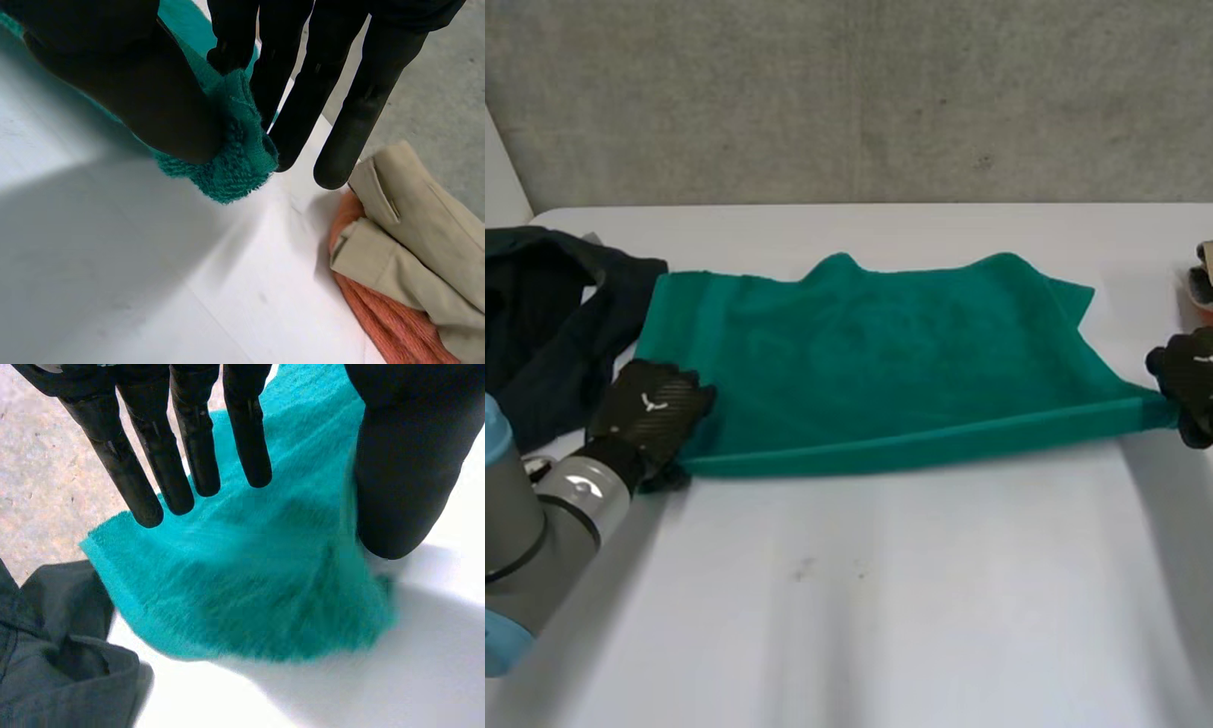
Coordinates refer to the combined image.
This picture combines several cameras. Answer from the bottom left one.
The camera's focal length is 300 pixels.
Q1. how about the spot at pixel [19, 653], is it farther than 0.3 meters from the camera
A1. Nope

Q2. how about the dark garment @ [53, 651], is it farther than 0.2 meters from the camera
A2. Nope

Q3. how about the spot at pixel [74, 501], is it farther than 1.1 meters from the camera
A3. Nope

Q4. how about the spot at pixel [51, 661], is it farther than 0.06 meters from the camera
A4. Yep

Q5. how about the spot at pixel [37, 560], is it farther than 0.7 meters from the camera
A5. Nope

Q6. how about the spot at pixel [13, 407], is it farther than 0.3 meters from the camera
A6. Yep

